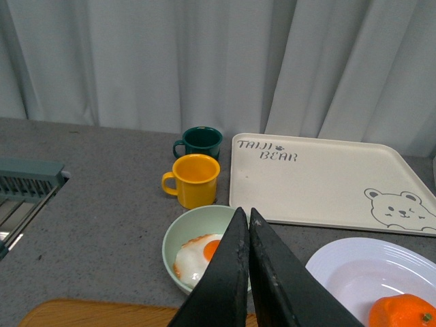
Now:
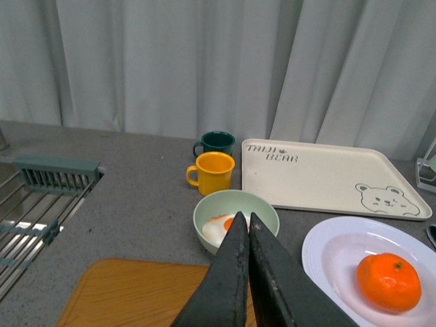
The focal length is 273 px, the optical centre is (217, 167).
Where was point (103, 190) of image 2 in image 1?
[63, 201]
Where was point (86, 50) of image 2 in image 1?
[43, 29]
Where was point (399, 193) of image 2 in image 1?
[416, 200]
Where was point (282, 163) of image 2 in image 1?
[278, 163]
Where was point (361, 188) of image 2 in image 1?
[371, 194]
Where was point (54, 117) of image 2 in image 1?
[16, 109]
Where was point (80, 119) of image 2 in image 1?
[46, 112]
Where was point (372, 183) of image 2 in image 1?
[384, 188]
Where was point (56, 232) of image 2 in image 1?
[3, 256]
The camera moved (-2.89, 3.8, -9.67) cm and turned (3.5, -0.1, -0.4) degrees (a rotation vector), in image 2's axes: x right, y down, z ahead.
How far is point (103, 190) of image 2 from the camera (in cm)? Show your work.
In image 1: (63, 201)
Lens distortion: small
Without the rotation = (63, 201) rotated by (-3.5, 0.1, 0.4) degrees = (62, 217)
Parallax in x = 62 - 103 = -41 px
Pixels from centre = 62 - 217 = -155 px
Depth = (focal length * move right - pixels from centre * move ahead) / parallax = (273 * (-2.89) - (-155) * (-9.67)) / (-41) = (-788.97 - 1498.85) / (-41) = -2287.82 / (-41) = 55.8 cm
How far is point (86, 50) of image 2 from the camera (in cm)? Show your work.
In image 1: (43, 29)
Lens distortion: small
Without the rotation = (43, 29) rotated by (-3.5, 0.1, 0.4) degrees = (49, 48)
Parallax in x = 49 - 86 = -37 px
Pixels from centre = 49 - 217 = -168 px
Depth = (focal length * move right - pixels from centre * move ahead) / parallax = (273 * (-2.89) - (-168) * (-9.67)) / (-37) = (-788.97 - 1624.56) / (-37) = -2413.53 / (-37) = 65.2 cm
